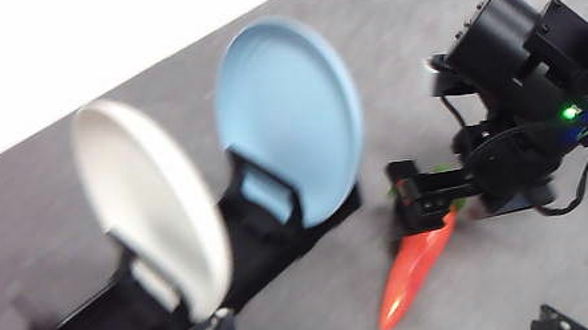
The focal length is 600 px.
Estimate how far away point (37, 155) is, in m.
0.764
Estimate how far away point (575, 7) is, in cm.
85.8
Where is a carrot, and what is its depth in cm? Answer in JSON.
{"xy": [421, 248], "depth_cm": 56.2}
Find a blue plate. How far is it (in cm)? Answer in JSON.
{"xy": [288, 106], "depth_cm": 60.1}
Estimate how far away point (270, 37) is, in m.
0.585
